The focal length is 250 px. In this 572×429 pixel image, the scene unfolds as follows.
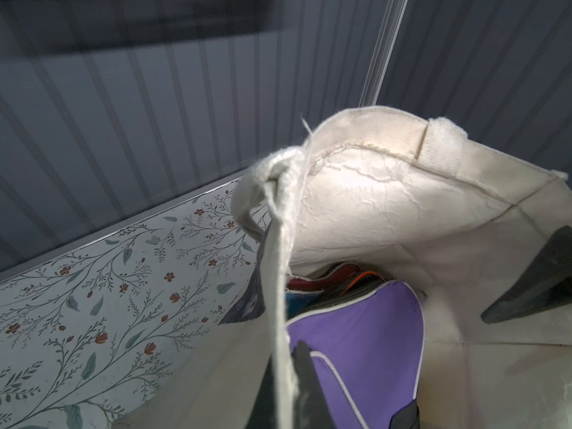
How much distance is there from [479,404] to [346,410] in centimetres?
13.7

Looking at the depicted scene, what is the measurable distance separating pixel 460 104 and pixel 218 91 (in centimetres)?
59.7

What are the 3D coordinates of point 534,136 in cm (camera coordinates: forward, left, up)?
(54.4, -55.6, 16.4)

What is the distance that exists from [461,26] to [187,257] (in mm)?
762

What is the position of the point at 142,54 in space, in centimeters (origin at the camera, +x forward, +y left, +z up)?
(37.7, 21.9, 22.9)

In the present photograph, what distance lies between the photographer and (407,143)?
6.77 inches

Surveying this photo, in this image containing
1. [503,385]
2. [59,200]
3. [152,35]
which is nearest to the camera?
[503,385]

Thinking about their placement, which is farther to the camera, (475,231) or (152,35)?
(152,35)

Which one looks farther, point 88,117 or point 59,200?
point 59,200

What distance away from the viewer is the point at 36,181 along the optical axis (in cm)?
39.0

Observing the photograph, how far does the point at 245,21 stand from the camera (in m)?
0.439

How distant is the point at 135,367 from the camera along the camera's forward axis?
344 mm

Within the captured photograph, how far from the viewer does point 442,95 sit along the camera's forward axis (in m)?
0.647

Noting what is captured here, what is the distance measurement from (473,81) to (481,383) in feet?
2.057

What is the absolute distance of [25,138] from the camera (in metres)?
0.354

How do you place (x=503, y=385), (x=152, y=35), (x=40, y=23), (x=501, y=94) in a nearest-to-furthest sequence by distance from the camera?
(x=503, y=385), (x=40, y=23), (x=152, y=35), (x=501, y=94)

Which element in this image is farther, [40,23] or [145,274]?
[145,274]

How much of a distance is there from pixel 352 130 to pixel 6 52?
1.393ft

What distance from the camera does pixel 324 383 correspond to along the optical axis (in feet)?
0.676

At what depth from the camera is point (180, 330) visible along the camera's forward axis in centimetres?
38.0

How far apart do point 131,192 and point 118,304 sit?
0.207 meters

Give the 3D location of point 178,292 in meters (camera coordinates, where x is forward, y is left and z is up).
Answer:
(0.416, 0.181, -0.123)

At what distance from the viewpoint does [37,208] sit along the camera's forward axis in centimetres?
41.3
